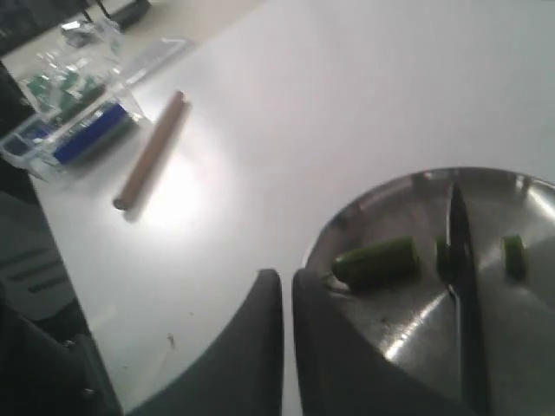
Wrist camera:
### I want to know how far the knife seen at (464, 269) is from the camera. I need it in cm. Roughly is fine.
36 cm

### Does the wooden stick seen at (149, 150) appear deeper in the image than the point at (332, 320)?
yes

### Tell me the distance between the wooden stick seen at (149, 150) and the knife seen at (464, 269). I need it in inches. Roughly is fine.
21 in

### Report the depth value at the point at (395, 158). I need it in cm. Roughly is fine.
53 cm

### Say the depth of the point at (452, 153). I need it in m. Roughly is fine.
0.50 m

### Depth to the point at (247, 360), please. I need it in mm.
72 mm

